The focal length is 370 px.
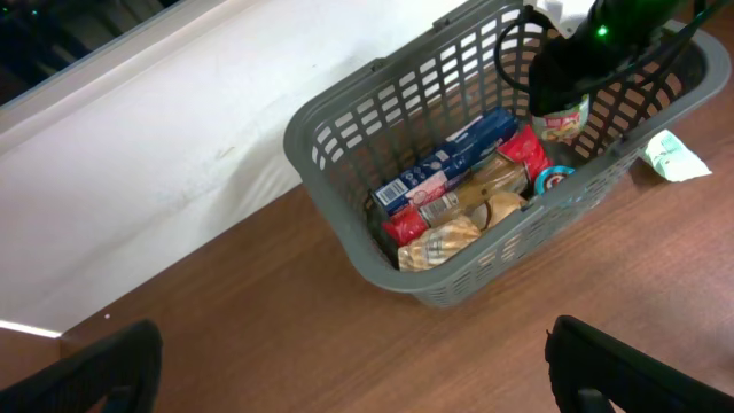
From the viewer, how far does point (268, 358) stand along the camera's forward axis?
62.7 cm

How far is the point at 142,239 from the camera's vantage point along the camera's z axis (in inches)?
27.64

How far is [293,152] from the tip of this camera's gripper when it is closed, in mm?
385

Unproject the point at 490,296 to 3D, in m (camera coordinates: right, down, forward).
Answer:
(0.191, 0.140, 0.580)

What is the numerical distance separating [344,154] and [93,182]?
1.312 feet

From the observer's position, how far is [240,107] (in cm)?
61.4

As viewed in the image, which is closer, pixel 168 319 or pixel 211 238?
pixel 168 319

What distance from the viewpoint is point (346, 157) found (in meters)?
0.567

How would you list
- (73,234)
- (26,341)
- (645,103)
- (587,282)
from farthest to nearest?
(26,341) > (73,234) > (587,282) > (645,103)

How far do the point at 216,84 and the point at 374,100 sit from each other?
248 millimetres

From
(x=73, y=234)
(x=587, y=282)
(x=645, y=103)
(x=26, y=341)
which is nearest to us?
(x=645, y=103)

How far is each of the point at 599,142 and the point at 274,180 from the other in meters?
0.579

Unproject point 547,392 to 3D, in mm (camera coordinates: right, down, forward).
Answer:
(242, 251, 497)

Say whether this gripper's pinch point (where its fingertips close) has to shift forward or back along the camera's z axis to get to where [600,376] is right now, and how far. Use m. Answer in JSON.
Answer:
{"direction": "back", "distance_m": 0.019}

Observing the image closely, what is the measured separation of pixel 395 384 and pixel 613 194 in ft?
1.527

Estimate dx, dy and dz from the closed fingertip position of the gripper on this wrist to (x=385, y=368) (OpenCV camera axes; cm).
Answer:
(2.8, 21.4, 47.3)

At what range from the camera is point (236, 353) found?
646 millimetres

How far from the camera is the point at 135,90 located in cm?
51.8

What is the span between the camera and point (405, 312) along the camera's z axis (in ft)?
1.982

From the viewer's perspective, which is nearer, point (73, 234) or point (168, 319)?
point (73, 234)

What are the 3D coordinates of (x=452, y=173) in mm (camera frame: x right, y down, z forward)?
(137, -54, 609)

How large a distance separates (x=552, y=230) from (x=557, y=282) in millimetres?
91

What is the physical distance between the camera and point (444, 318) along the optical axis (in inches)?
22.92

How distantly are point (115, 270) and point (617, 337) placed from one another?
86.6 centimetres

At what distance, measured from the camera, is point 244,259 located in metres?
0.741

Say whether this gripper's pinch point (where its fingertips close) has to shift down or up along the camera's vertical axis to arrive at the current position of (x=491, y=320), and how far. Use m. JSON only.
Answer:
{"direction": "down", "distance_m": 0.139}

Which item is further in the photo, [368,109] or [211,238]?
[211,238]
